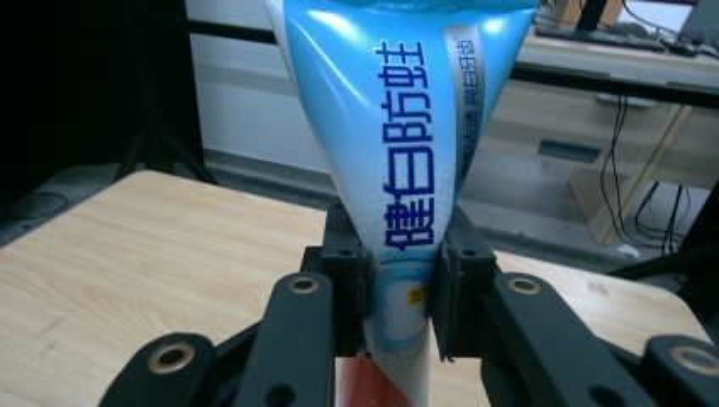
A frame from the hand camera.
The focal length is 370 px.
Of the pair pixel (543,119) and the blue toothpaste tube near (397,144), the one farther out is pixel (543,119).
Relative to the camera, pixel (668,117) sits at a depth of 48.4 in.
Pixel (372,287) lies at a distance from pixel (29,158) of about 65.3 in.
